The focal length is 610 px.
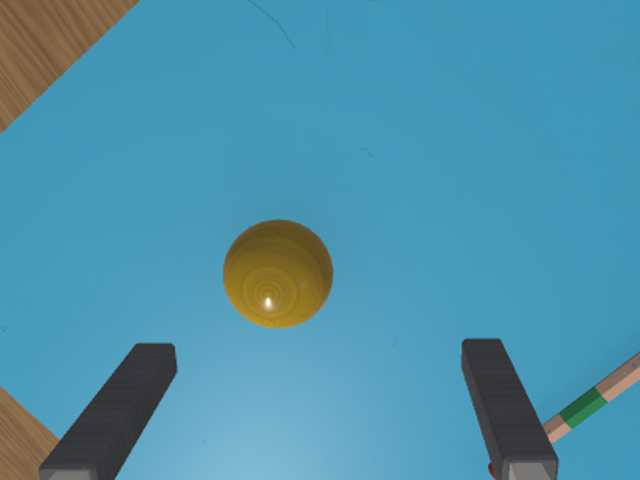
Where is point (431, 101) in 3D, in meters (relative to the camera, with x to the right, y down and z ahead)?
(0.040, -0.050, 0.218)

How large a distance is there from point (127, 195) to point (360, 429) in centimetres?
13.7

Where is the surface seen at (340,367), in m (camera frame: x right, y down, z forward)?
(0.009, 0.054, 0.256)

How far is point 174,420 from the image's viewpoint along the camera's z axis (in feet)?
0.894

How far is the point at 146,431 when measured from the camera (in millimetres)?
276

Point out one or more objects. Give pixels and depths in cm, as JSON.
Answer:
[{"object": "ball", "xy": [278, 274], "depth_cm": 20.4}, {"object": "pencil", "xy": [633, 370], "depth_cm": 23.2}]

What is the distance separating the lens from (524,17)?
0.677 feet

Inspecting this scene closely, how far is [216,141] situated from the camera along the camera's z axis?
0.762 feet

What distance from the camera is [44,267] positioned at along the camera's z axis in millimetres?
256

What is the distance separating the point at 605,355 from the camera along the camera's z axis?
0.788 ft

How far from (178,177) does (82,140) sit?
1.47 inches

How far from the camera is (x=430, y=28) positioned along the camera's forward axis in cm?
21.1

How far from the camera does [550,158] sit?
0.219 meters

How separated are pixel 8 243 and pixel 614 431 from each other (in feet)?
0.865
